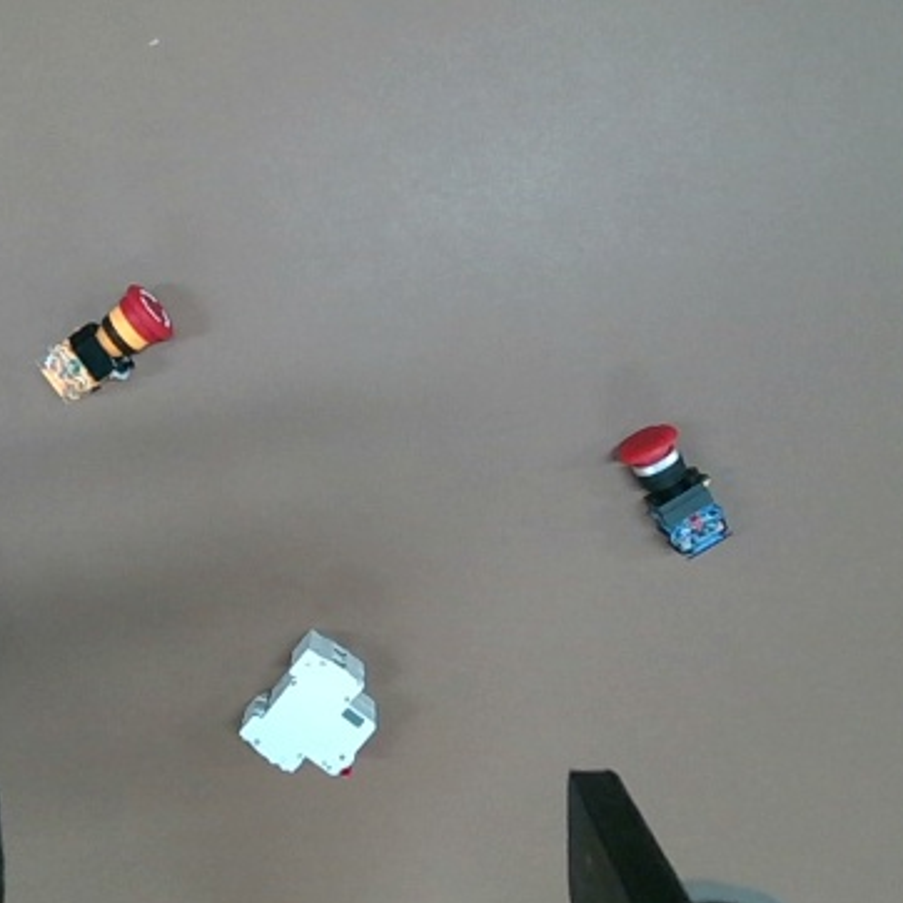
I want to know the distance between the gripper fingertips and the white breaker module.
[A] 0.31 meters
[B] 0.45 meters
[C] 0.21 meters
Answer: [B] 0.45 meters
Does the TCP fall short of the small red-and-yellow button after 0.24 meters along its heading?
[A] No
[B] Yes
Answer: [B] Yes
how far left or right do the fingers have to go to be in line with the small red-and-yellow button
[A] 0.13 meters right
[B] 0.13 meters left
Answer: [B] 0.13 meters left
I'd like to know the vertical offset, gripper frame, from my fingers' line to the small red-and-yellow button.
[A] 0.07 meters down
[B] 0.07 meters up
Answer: [B] 0.07 meters up
